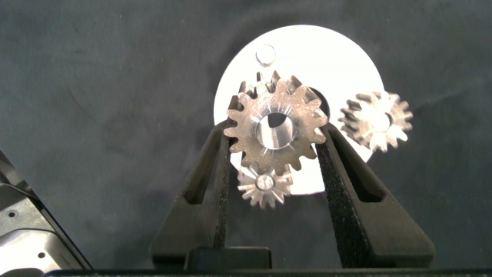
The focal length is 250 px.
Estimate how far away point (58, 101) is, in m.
0.218
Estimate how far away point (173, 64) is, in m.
0.204
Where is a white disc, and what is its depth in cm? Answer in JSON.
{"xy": [304, 51], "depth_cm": 19.1}
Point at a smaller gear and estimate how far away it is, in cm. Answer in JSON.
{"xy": [264, 187], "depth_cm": 19.1}
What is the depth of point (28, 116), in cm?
22.3
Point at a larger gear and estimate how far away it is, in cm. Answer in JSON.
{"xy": [274, 145], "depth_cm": 10.6}
